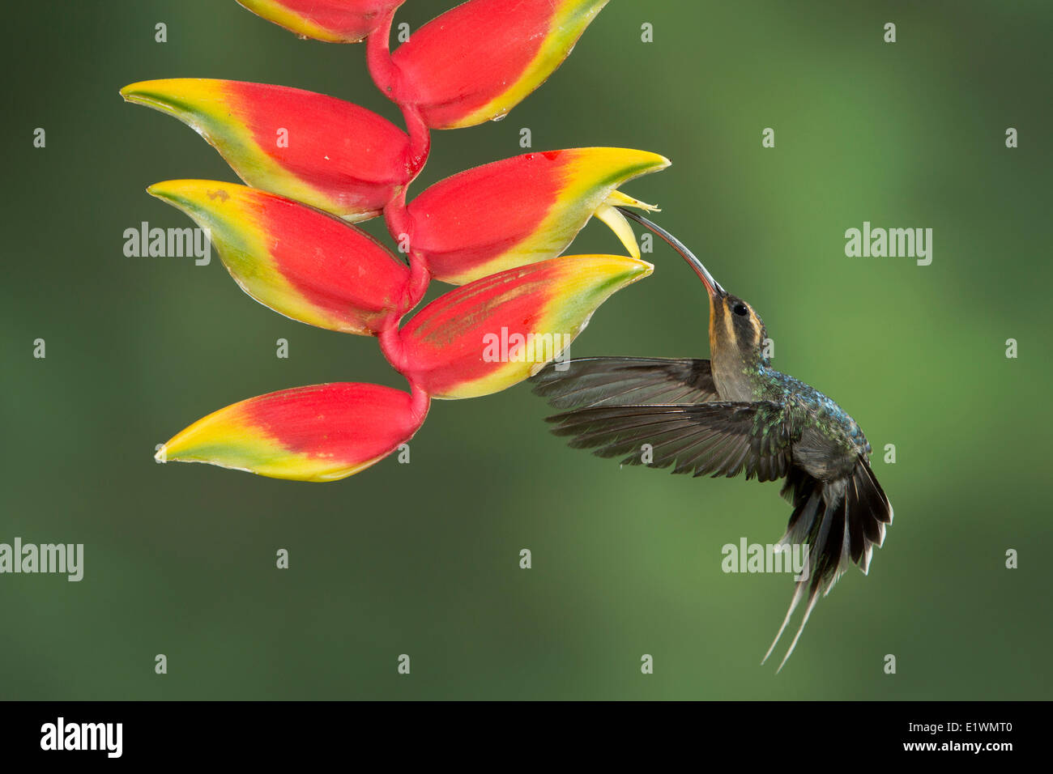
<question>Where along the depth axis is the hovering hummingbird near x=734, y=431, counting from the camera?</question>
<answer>That's 17.4 inches.</answer>
